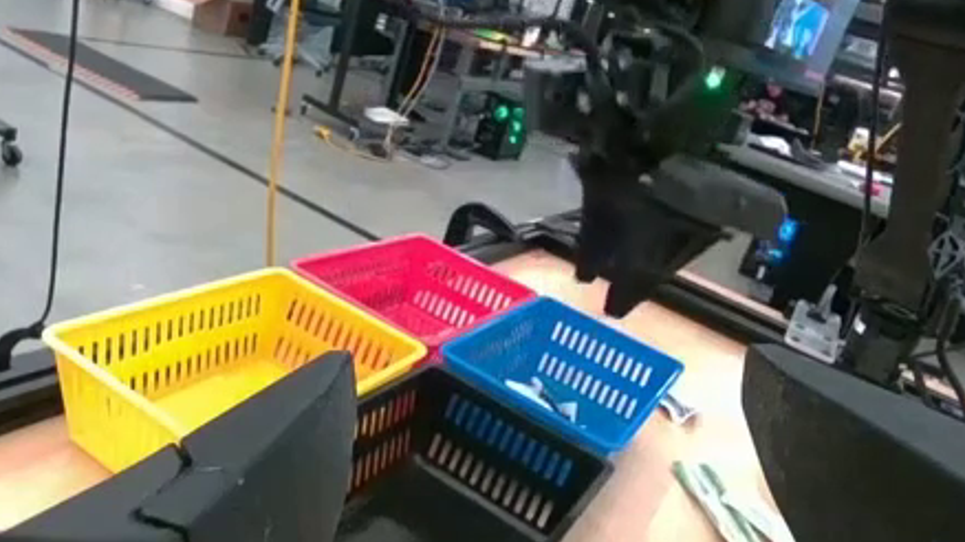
How far away along the pointing direction is the yellow bin located at x=172, y=358 from the gripper fingertips?
About 0.225 metres along the axis.
The blue bin located at x=598, y=369, relative to the gripper: left side or right side?
That's right.
Looking at the gripper, is the yellow bin located at x=172, y=358 off to its left or its right?
Looks like left.
Along the gripper's forward direction, how far do the fingertips have left to the blue bin located at x=598, y=369?
That'd be 0.344 metres.
